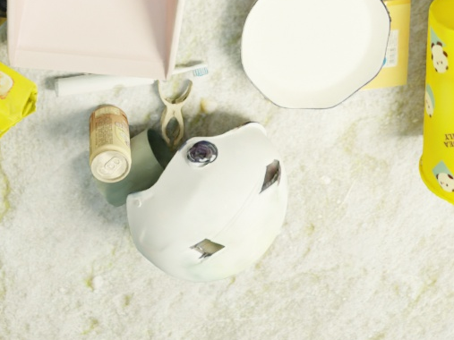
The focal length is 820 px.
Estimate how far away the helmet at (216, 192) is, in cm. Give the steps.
Edge pixels: (126, 202), (287, 202)
Real size parallel to the image plane ≈ 23.2 cm
Apparent size = 287 - 126 = 161 px
Distance = focal length * real size / apparent size = 820 * 23.2 / 161 = 118.2 cm
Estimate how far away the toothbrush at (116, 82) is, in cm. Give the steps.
Edge pixels: (53, 88), (207, 66)
Real size parallel to the image plane ≈ 22.2 cm
Apparent size = sqrt((207 - 53)^2 + (88 - 66)^2) = 156 px
Distance = focal length * real size / apparent size = 820 * 22.2 / 156 = 116.7 cm
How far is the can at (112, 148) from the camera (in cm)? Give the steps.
Edge pixels: (110, 105), (109, 182)
Real size parallel to the image plane ≈ 11.2 cm
Apparent size = sqrt((110 - 109)^2 + (182 - 105)^2) = 77 px
Distance = focal length * real size / apparent size = 820 * 11.2 / 77 = 119.3 cm
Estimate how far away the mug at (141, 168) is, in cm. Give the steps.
Edge pixels: (160, 133), (107, 202)
Real size parallel to the image plane ≈ 13.1 cm
Apparent size = sqrt((160 - 107)^2 + (202 - 133)^2) = 87 px
Distance = focal length * real size / apparent size = 820 * 13.1 / 87 = 123.5 cm
